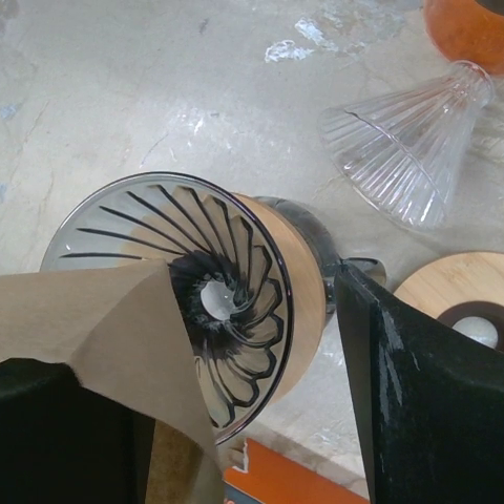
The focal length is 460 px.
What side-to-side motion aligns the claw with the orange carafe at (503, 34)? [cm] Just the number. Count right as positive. 12.9
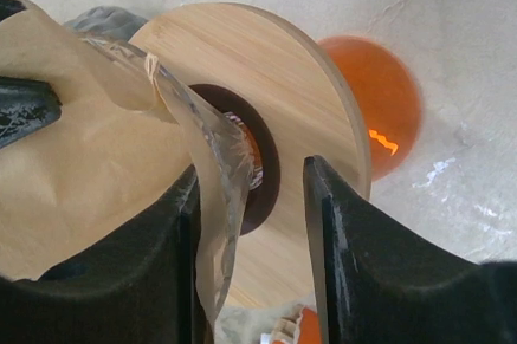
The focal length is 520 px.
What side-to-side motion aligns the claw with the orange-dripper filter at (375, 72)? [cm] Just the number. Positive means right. 7.1
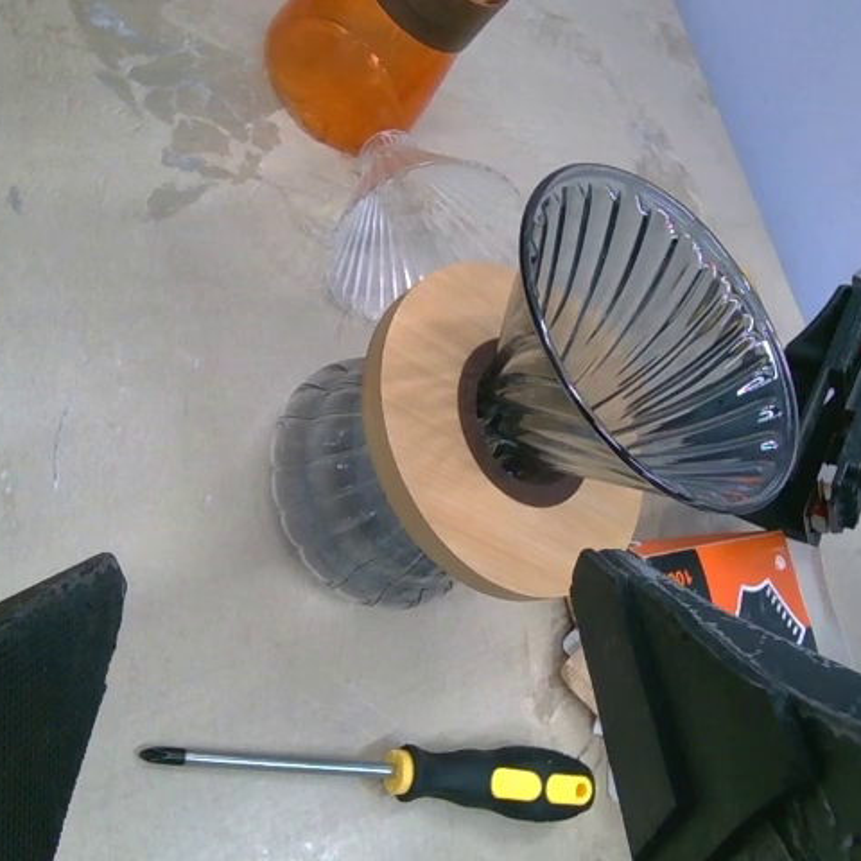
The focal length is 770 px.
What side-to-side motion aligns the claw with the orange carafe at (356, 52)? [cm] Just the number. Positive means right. -1.3
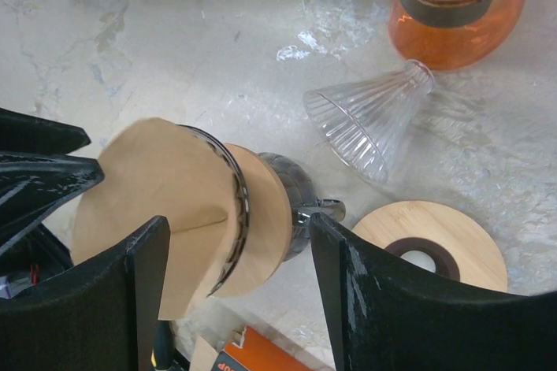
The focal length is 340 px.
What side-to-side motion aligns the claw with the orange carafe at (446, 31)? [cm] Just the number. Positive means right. 13.6
